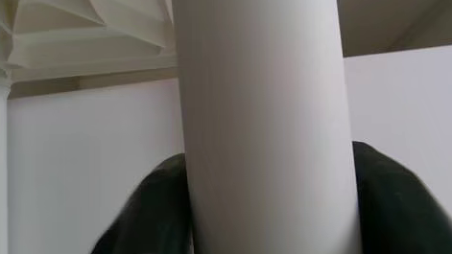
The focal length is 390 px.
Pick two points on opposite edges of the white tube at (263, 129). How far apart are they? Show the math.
Physical span ≈ 3.1 cm
Endpoints: (184, 137), (348, 122)
Span in pixels = sqrt((348 - 184)^2 + (137 - 122)^2) = 165 px
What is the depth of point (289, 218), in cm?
6.4
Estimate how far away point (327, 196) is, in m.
0.066
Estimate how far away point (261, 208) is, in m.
0.065
